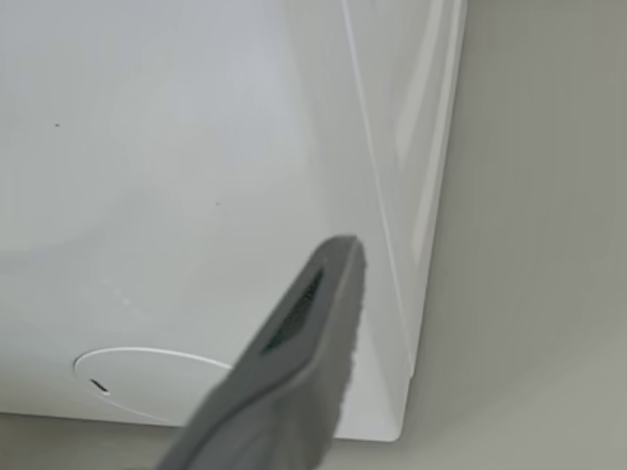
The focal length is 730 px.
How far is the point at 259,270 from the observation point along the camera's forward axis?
311mm

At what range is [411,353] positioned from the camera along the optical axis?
437 millimetres

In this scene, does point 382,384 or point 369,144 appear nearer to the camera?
point 369,144

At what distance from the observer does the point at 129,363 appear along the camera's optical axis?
413 millimetres

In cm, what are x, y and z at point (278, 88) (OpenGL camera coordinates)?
(-1.0, 4.4, -22.4)

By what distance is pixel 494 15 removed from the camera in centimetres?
72.8

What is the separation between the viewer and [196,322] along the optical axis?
359mm

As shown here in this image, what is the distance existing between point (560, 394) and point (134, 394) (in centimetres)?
26.5

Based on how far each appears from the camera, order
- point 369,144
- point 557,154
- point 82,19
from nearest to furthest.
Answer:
point 82,19
point 369,144
point 557,154

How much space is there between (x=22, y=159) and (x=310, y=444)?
219 millimetres

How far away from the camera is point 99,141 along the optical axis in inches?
10.31

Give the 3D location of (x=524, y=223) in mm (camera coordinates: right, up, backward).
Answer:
(168, 9, -564)

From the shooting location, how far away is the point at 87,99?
245 mm

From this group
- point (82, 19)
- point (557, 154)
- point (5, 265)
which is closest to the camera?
point (82, 19)

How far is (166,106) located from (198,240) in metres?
0.07

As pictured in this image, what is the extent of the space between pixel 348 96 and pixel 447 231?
34.4 centimetres

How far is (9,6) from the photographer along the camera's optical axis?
0.722 feet

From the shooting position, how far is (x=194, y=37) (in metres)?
0.21

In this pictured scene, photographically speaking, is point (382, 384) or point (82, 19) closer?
point (82, 19)

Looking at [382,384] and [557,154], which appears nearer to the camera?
[382,384]

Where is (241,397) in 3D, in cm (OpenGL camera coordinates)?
(-0.8, -1.8, -8.5)

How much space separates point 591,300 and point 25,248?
1.202ft
